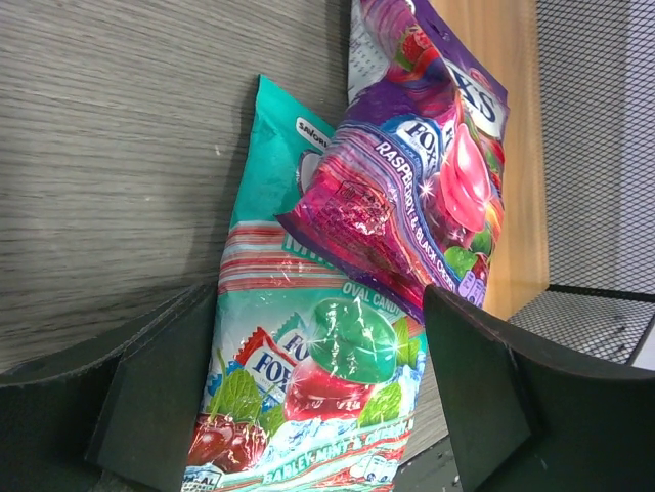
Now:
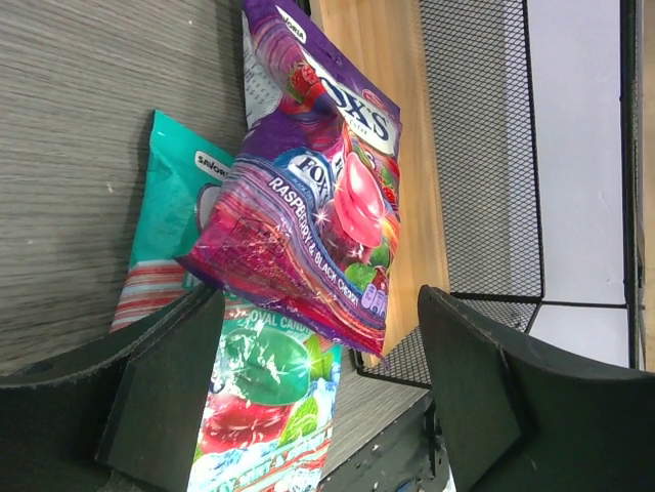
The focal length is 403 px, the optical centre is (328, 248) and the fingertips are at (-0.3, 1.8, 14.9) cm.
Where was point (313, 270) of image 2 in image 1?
[414, 246]
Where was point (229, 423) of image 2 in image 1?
[310, 392]
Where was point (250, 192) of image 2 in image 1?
[355, 155]
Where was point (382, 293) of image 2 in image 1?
[481, 283]
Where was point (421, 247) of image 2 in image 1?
[520, 234]
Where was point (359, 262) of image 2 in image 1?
[460, 246]
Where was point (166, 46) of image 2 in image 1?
[273, 10]
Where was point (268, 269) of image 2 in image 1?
[369, 237]
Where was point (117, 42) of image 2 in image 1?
[229, 6]
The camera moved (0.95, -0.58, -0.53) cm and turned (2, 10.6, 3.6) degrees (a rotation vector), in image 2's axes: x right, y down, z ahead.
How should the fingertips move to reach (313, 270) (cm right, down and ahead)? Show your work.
Match in image 1: (414, 246)
Lens distortion: small
Corrected for the turn = (414, 246) rotated by (-2, -10.6, -3.6) degrees = (338, 257)
Disparity in x = 338 - 313 = 25 px
Pixels from centre = 338 - 328 = 10 px
Depth = (focal length × move right - pixels from centre × move ahead) / disparity = (403 × 0.95 - 10 × (-0.53)) / 25 = (382.85 - (-5.3)) / 25 = 388.15 / 25 = 15.5 cm
Right of the camera = (x - centre x) × depth / focal length = (313 - 328) × 15.5 / 403 = -0.6 cm
Down from the camera = (y - centre y) × depth / focal length = (270 - 248) × 15.5 / 403 = 0.8 cm
Offset = (right, down, depth) - fingertips = (-0.6, 0.8, 15.5) - (-0.3, 1.8, 14.9) = (-0.3, -1.0, 0.6) cm
Would closing now pinch that exact spot? maybe
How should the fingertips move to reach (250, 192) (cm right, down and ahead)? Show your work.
Match in image 1: (355, 155)
Lens distortion: small
Corrected for the turn = (355, 155) rotated by (-2, -10.6, -3.6) degrees = (275, 170)
Disparity in x = 275 - 250 = 25 px
Pixels from centre = 275 - 328 = -53 px
Depth = (focal length × move right - pixels from centre × move ahead) / disparity = (403 × 0.95 - (-53) × (-0.53)) / 25 = (382.85 - 28.09) / 25 = 354.76 / 25 = 14.2 cm
Right of the camera = (x - centre x) × depth / focal length = (250 - 328) × 14.2 / 403 = -2.7 cm
Down from the camera = (y - centre y) × depth / focal length = (192 - 248) × 14.2 / 403 = -2.0 cm
Offset = (right, down, depth) - fingertips = (-2.7, -2.0, 14.2) - (-0.3, 1.8, 14.9) = (-2.4, -3.8, -0.7) cm
Would closing now pinch that exact spot? no
